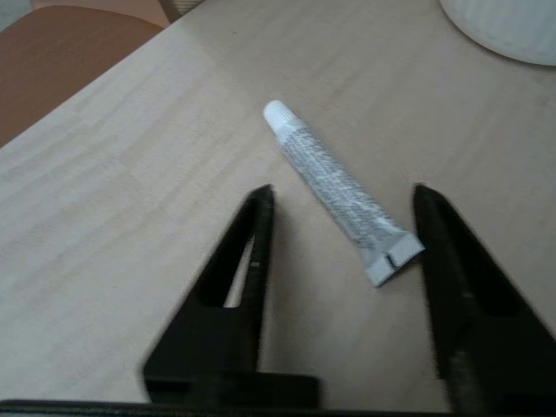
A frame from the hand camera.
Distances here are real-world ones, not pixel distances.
- direct distance the point at x=433, y=272–the point at x=306, y=303: 54 mm
- depth of the point at x=94, y=171: 173 mm
- depth of the point at x=191, y=32: 196 mm
- measured depth of the point at x=48, y=242: 164 mm
- depth reading for the point at x=518, y=133: 143 mm
- depth reading for the point at x=306, y=303: 137 mm
- the point at x=433, y=272 depth (from camera): 98 mm
- depth at the point at x=17, y=386: 142 mm
